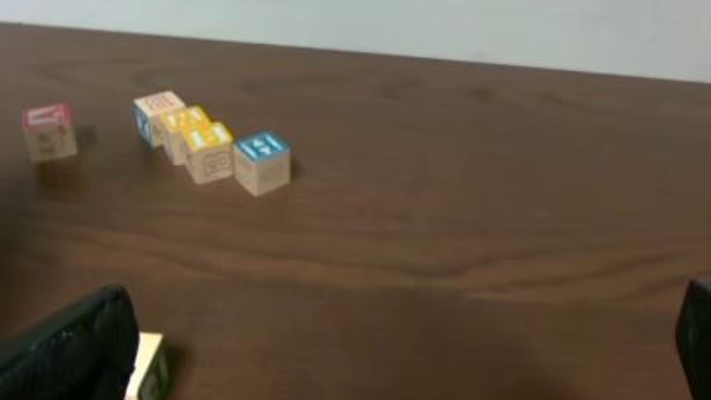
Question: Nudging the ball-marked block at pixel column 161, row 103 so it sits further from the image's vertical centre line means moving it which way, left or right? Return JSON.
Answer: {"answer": "left"}

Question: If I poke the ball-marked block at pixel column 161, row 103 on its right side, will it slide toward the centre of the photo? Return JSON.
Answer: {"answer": "no"}

